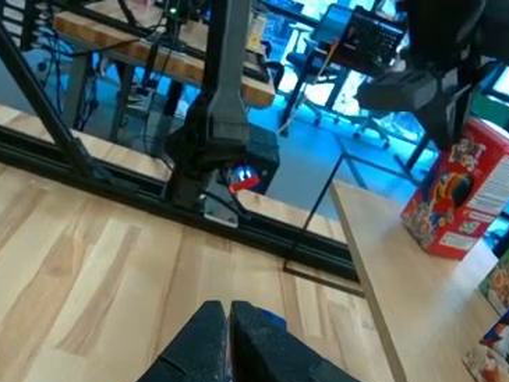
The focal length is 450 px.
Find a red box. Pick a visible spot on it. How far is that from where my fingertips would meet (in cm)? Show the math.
Where the fingertips would meet: pixel (236, 323), depth ≈ 10.9 cm
Red box: pixel (481, 169), depth ≈ 40.8 cm
Forward = object depth - fingertip depth = 40.8 - 10.9 = 29.9 cm
Right of the fingertips ≈ 25.2 cm
Down from the fingertips ≈ -8.8 cm
Distance = sqrt(forward^2 + right^2 + down^2) = sqrt(29.9^2 + 25.2^2 + (-8.8)^2) = 40.1 cm
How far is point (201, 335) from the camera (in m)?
0.085
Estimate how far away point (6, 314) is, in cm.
41.4
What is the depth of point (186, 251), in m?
0.593
